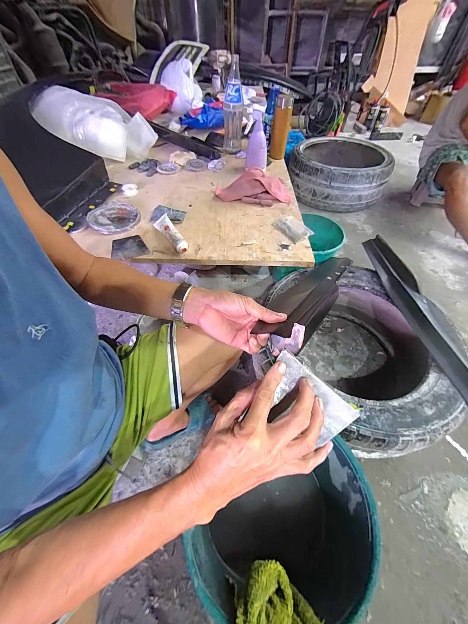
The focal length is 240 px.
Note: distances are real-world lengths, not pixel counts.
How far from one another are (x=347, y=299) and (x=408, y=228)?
82.4 cm

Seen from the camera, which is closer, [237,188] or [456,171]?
[237,188]

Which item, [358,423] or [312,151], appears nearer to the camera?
[358,423]

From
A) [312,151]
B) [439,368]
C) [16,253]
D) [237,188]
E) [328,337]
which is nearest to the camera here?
[16,253]

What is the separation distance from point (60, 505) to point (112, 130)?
1162 millimetres

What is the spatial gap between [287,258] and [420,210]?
4.735 ft

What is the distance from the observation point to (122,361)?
1.640 ft

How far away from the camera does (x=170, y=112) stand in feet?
4.445

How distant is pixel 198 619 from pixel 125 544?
20.30 inches

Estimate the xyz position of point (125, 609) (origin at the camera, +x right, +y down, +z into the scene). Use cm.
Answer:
(-23.6, 64.4, 52.1)

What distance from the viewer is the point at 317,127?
222.9 cm

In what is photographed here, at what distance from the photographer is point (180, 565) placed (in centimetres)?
56.2

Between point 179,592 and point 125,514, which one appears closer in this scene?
point 125,514

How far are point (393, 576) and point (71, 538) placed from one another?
72.1cm

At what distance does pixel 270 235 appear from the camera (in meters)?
0.730

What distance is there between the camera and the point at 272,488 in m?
0.567

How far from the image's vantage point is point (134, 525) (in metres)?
0.232

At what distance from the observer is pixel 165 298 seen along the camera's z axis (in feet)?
1.186

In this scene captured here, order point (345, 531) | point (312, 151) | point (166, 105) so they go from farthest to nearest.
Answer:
point (312, 151) → point (166, 105) → point (345, 531)

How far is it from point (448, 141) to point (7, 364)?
203.5 centimetres

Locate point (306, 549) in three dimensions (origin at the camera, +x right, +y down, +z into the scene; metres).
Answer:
(0.151, 0.496, 0.502)

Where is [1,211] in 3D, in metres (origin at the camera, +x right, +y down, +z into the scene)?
(-0.206, -0.089, 0.213)

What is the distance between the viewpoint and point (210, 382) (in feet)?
1.931
